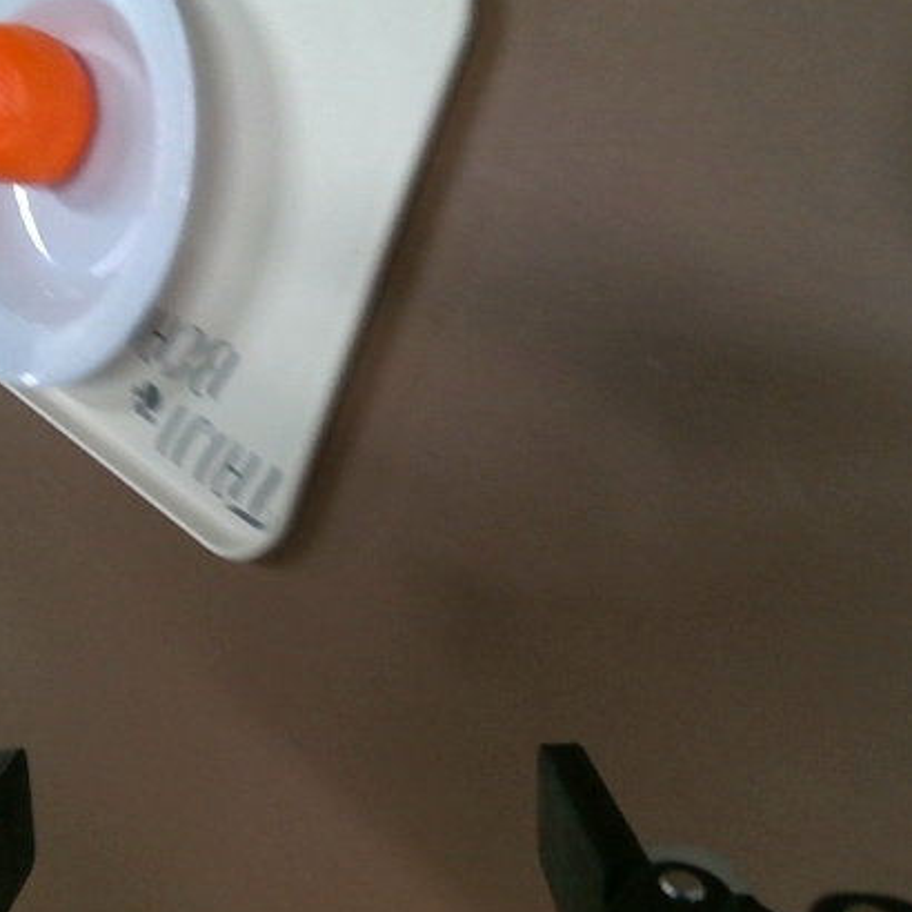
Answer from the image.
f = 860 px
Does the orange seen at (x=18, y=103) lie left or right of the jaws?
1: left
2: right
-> 1
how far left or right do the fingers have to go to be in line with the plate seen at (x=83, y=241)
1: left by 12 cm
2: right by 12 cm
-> 1
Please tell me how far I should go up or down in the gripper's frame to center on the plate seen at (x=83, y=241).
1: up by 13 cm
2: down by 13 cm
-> 1
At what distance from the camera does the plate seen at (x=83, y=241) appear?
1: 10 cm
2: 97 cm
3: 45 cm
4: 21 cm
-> 3
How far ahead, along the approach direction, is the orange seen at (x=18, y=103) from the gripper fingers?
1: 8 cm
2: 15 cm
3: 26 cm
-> 3
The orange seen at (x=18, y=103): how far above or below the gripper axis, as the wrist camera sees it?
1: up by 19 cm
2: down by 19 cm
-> 1
